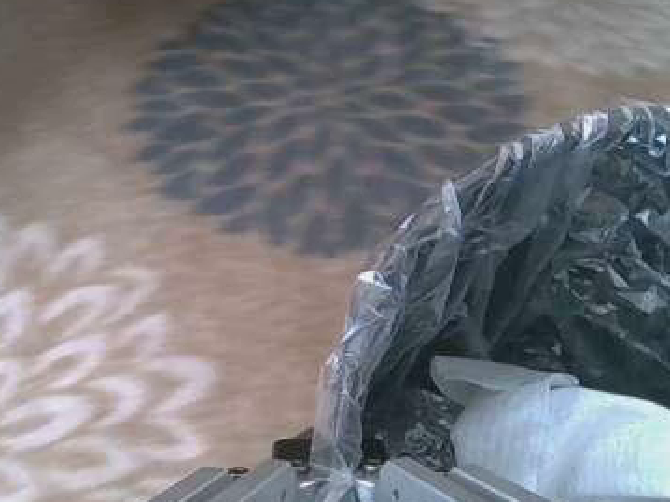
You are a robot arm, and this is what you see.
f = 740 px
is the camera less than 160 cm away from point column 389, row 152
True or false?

true

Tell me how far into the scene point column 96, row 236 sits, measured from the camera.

58.9 cm

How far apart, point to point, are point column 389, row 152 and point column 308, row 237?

12.0 cm

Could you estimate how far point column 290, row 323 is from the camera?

54.8 cm

